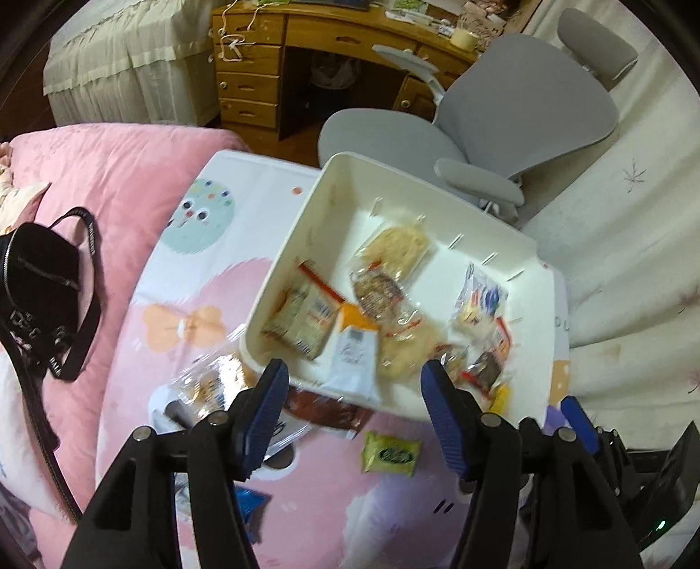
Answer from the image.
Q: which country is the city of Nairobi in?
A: Nairobi is in Kenya.
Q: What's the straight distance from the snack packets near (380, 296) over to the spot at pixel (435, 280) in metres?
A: 0.100m
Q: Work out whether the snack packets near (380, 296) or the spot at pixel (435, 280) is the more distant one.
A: the spot at pixel (435, 280)
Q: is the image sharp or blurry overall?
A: mostly sharp, slightly soft
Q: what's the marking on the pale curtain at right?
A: small star-like flower motifs
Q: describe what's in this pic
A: A gripper's dark jaws are over a white bin of packaged snacks on a cartoon-print surface, with a pink-covered bed, a grey office chair and a wooden desk around it.
